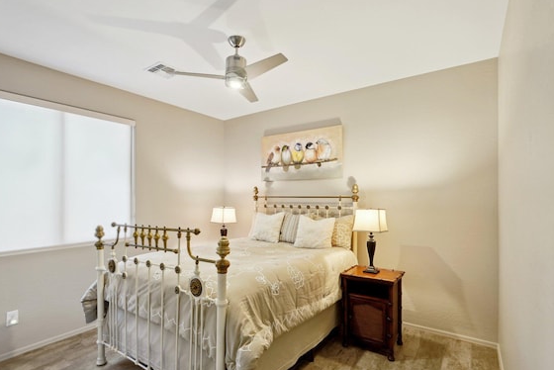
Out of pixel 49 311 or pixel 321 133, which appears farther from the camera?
pixel 321 133

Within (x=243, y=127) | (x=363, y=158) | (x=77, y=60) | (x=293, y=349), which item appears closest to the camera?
(x=293, y=349)

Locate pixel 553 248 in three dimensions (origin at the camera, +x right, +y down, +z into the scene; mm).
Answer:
(944, 219, 1030)

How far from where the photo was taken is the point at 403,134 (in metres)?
3.37

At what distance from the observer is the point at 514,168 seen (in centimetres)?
183

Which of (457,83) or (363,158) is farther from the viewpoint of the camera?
(363,158)

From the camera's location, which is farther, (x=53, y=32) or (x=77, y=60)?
(x=77, y=60)

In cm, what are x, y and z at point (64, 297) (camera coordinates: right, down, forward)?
(-221, 117, 302)

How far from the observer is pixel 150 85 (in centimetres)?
351

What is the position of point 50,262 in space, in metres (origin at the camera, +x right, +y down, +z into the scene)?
(-2.29, 0.79, 2.94)

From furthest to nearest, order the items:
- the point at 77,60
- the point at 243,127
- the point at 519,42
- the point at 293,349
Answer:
the point at 243,127, the point at 77,60, the point at 293,349, the point at 519,42

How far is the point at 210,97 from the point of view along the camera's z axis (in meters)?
3.97

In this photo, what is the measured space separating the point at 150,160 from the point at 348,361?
128 inches

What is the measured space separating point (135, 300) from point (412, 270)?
275 centimetres

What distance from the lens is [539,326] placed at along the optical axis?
3.91 feet

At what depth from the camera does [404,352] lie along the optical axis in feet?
8.96

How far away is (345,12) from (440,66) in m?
1.49

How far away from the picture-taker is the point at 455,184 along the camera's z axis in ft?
9.99

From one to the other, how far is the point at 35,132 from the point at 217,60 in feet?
6.30

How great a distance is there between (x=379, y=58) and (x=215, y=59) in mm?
1586

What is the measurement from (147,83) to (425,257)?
3.67 meters

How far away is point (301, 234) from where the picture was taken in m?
3.35

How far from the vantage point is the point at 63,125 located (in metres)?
3.08
